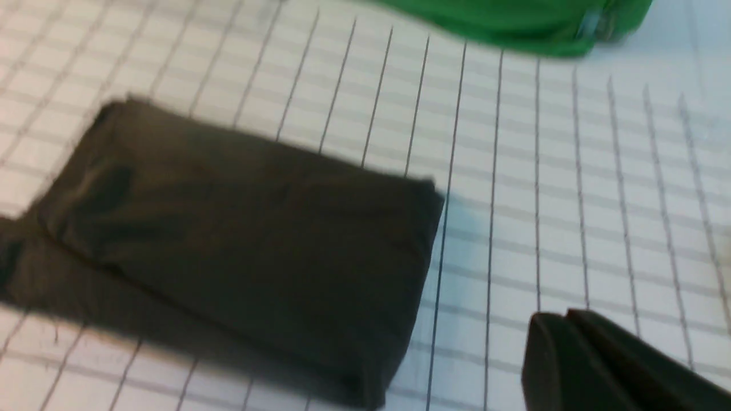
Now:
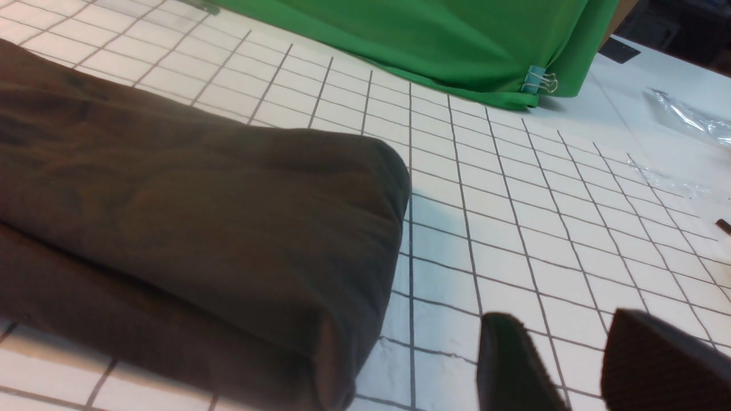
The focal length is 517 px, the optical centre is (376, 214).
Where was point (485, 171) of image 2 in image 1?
[520, 152]
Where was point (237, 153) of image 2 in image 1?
[312, 202]
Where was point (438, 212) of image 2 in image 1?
[468, 214]
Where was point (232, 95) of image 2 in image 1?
[307, 108]
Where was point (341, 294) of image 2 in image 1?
[378, 332]
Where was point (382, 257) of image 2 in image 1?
[410, 290]
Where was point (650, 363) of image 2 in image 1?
on the gripper
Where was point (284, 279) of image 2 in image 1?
[343, 326]
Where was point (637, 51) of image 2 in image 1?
out of view
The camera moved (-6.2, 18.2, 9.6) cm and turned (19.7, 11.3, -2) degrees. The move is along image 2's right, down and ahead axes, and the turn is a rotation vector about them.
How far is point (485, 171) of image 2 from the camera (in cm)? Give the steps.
Same point in image 1: (520, 152)
Lens distortion: small
Corrected for the turn = (520, 152) rotated by (-19.7, -11.3, 2) degrees = (414, 335)
Shift in y = 335 - 171 = 164 px
Pixels from centre = 335 - 214 = 121 px
Depth = (focal length * move down - pixels from centre * move ahead) / shift = (517 * 18.2 - 121 * 9.6) / 164 = (9409.4 - 1161.6) / 164 = 8247.8 / 164 = 50.3 cm
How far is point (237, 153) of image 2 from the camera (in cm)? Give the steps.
Same point in image 1: (312, 202)
Lens distortion: small
Corrected for the turn = (312, 202) rotated by (-19.7, -11.3, 2) degrees = (194, 386)
Shift in y = 386 - 153 = 233 px
Pixels from centre = 386 - 214 = 172 px
Depth = (focal length * move down - pixels from centre * move ahead) / shift = (517 * 18.2 - 172 * 9.6) / 233 = (9409.4 - 1651.2) / 233 = 7758.2 / 233 = 33.3 cm
